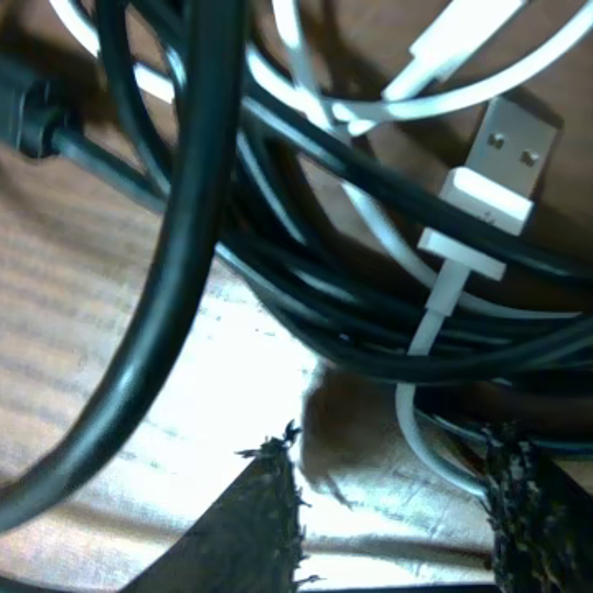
The Euclidean distance from the gripper fingertips to the black plug is 93mm.
